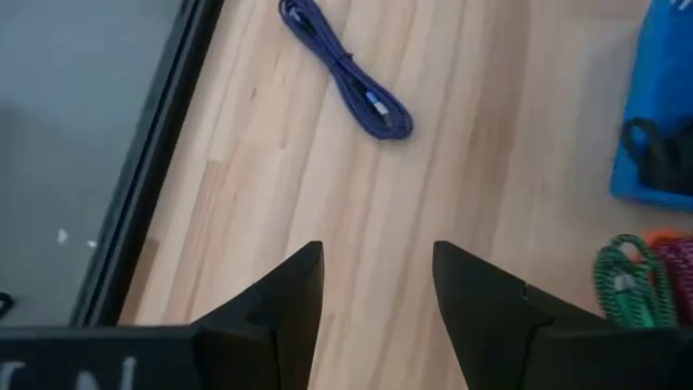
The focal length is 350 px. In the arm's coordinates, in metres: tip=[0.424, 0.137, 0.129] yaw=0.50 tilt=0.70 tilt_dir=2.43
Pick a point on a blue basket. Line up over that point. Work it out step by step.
Blue basket: pixel (661, 99)
Where the gripper would land: (423, 284)
Error right in the picture: about 0.124 m
Error up in the picture: about 0.081 m
Picture right, in the arm's axes = (cos(yaw), sin(yaw)) = (cos(0.50), sin(0.50)) = (0.878, 0.479)
Picture up, in the arm's axes = (-sin(yaw), cos(yaw)) = (-0.479, 0.878)
Move = error right * picture right + error up * picture up = 0.124 * (0.878, 0.479) + 0.081 * (-0.479, 0.878) = (0.070, 0.131) m
Target = tip + move = (0.424, 0.137) + (0.070, 0.131) = (0.494, 0.268) m
Length of the move = sqrt(0.070^2 + 0.131^2) = 0.149 m
Lined up to begin with (within 0.02 m)? 0.149 >= 0.02, so no
